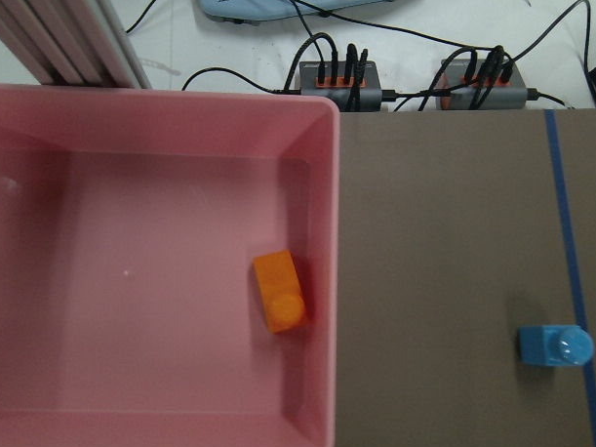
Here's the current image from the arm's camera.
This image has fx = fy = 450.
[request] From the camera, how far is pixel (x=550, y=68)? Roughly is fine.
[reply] 58 centimeters.
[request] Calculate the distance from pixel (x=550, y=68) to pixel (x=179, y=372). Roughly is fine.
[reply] 57 centimeters.
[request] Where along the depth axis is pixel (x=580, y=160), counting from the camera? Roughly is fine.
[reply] 44 centimeters.
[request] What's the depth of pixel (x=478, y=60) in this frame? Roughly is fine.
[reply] 53 centimeters.
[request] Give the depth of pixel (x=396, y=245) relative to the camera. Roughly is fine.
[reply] 41 centimeters.
